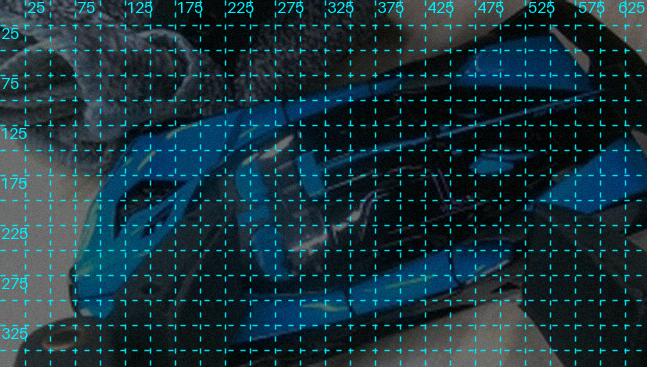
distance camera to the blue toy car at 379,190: 112 mm
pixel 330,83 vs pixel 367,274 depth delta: 59 mm
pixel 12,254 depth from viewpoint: 140 mm
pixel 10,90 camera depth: 126 mm
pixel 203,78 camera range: 134 mm
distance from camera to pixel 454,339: 121 mm
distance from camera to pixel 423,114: 121 mm
